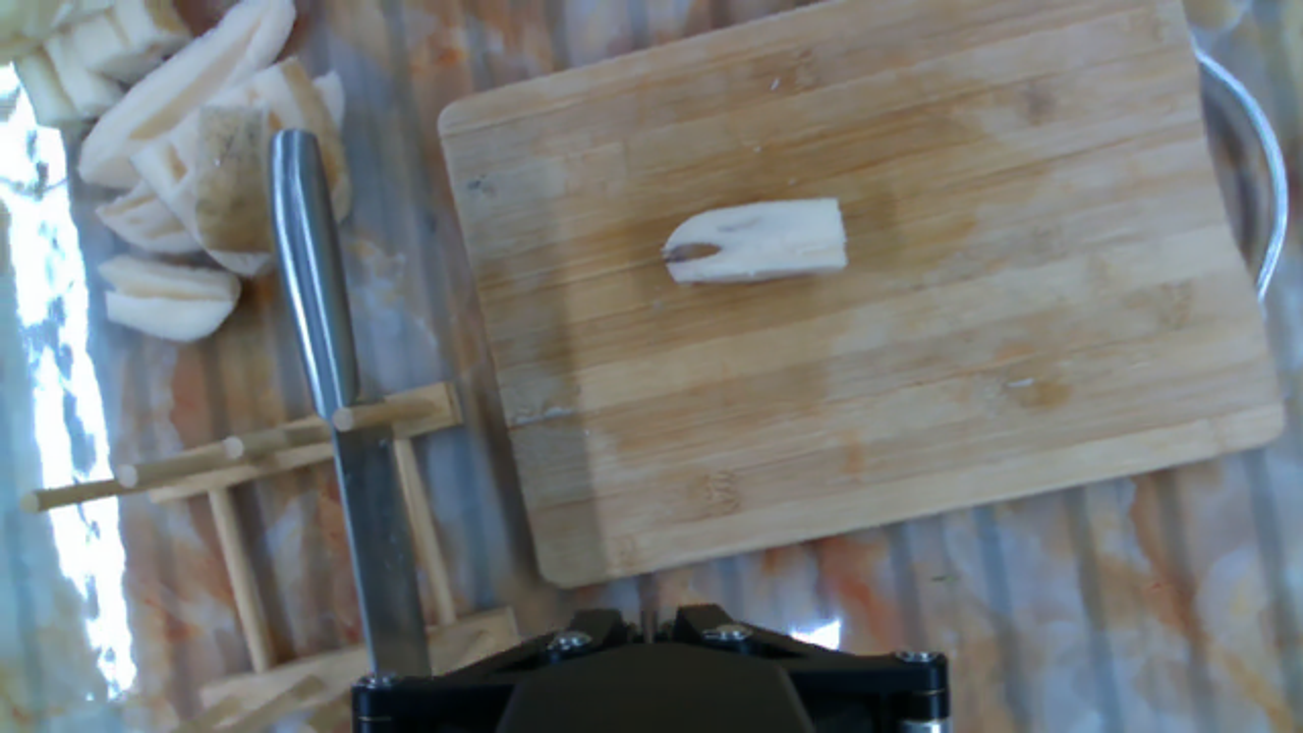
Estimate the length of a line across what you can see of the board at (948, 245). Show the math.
Physical span ≈ 32.6 cm
Edge pixels: (491, 350), (1214, 185)
Span in pixels = √((1214 - 491)² + (350 - 185)²) = 742 px
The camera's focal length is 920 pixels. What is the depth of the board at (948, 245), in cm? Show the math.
Depth = focal length · physical span / span in pixels = 920 · 32.6 / 742 = 40.4 cm
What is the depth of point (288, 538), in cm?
45.7
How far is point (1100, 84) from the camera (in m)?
0.402
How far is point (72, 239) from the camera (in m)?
0.473
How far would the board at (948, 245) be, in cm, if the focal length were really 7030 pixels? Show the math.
Depth = focal length · physical span / span in pixels = 7030 · 32.6 / 742 = 308.9 cm
